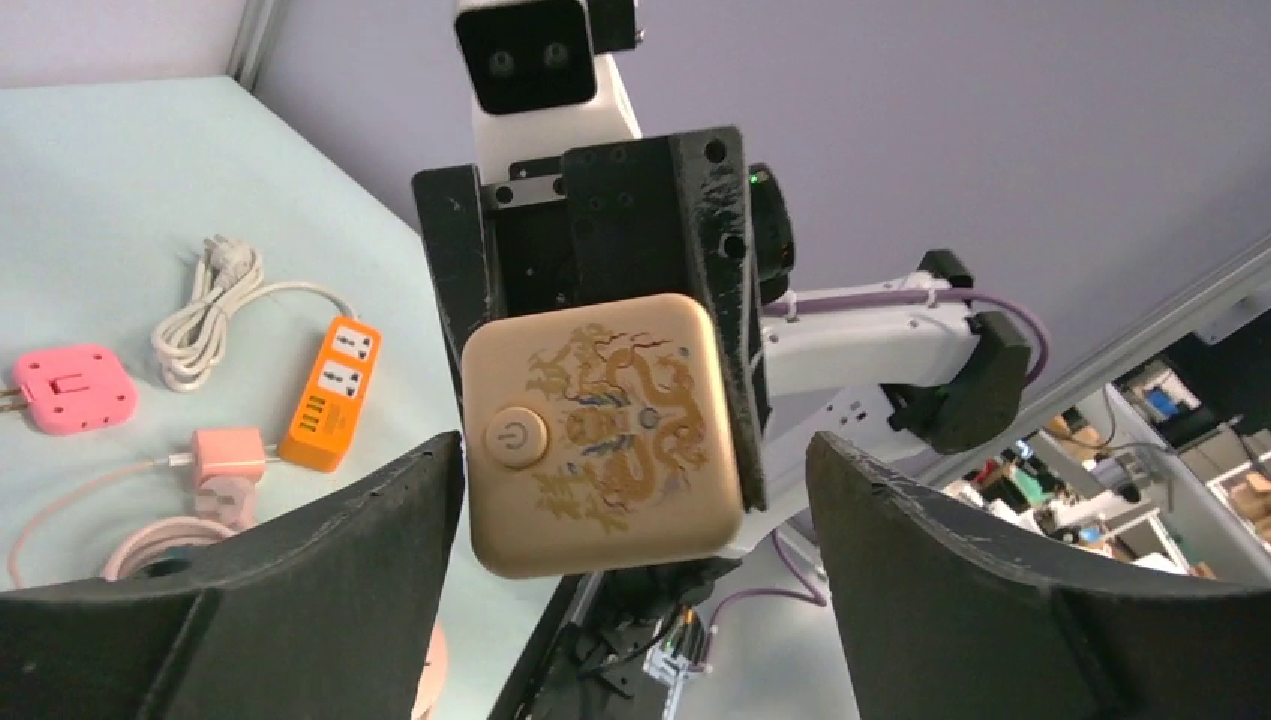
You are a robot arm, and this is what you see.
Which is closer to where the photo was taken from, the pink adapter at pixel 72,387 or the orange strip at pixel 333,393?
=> the pink adapter
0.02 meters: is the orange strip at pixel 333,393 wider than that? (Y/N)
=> Y
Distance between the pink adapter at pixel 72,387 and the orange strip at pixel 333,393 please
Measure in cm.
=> approx. 17 centimeters
